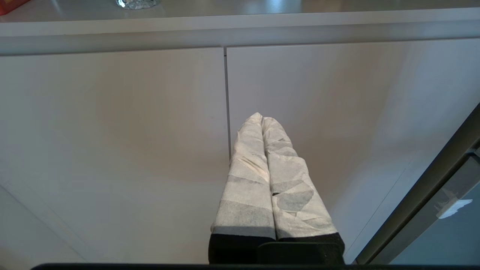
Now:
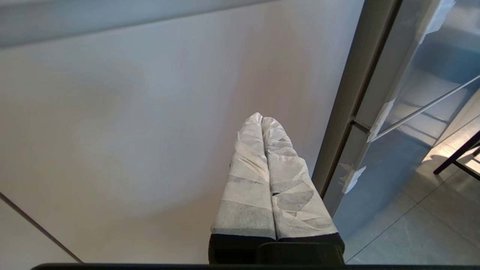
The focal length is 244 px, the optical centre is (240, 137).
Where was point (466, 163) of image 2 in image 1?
out of view
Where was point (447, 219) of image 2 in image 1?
out of view
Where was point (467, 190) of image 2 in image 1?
out of view
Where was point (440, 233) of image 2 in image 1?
out of view
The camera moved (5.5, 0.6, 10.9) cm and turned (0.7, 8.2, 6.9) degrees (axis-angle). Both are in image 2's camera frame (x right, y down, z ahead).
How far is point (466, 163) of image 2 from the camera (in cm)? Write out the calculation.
Match in image 1: out of view, so can't triangulate
Depth by eye ≈ 146.6 cm
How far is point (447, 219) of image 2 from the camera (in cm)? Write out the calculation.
Match in image 1: out of view, so can't triangulate
Depth by eye ≈ 121.6 cm
